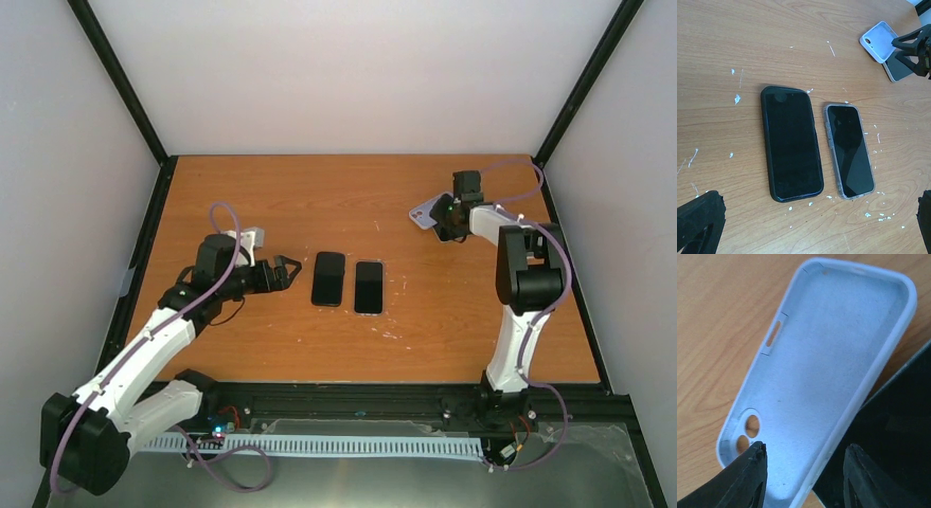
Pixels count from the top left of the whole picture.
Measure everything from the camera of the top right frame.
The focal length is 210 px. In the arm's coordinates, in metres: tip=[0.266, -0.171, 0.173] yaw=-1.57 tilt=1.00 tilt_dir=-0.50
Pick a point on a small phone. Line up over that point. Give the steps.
Small phone: at (849, 151)
Going straight down, the gripper lands at: (728, 208)
Error right in the picture ~ 0.169 m
Error up in the picture ~ 0.089 m
Picture right, in the arm's axes = (cos(yaw), sin(yaw)) = (cos(-1.57), sin(-1.57)) = (0.001, -1.000)
Picture up, in the arm's axes = (-sin(yaw), cos(yaw)) = (1.000, 0.001)
Move = error right * picture right + error up * picture up = 0.169 * (0.001, -1.000) + 0.089 * (1.000, 0.001) = (0.089, -0.169) m
New position = tip + move = (0.266, -0.171) + (0.089, -0.169) = (0.355, -0.340) m
Length of the move = sqrt(0.089**2 + (-0.169)**2) = 0.191 m
Already lined up (within 0.02 m)? 0.191 >= 0.02, so no
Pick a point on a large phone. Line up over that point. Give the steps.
Large phone: at (790, 151)
Going straight down, the gripper lands at: (728, 208)
Error right in the picture ~ 0.064 m
Error up in the picture ~ 0.072 m
Picture right, in the arm's axes = (cos(yaw), sin(yaw)) = (cos(-1.57), sin(-1.57)) = (0.001, -1.000)
Picture up, in the arm's axes = (-sin(yaw), cos(yaw)) = (1.000, 0.001)
Move = error right * picture right + error up * picture up = 0.064 * (0.001, -1.000) + 0.072 * (1.000, 0.001) = (0.072, -0.064) m
New position = tip + move = (0.266, -0.171) + (0.072, -0.064) = (0.338, -0.235) m
Length of the move = sqrt(0.072**2 + (-0.064)**2) = 0.096 m
Already lined up (within 0.02 m)? 0.096 >= 0.02, so no
